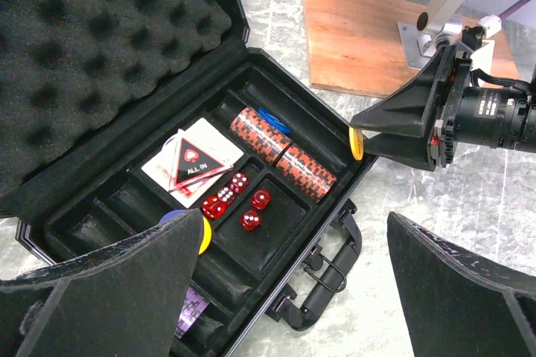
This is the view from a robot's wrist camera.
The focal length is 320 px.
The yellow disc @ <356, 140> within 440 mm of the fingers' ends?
Yes.

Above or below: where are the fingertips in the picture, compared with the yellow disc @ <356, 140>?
Below.

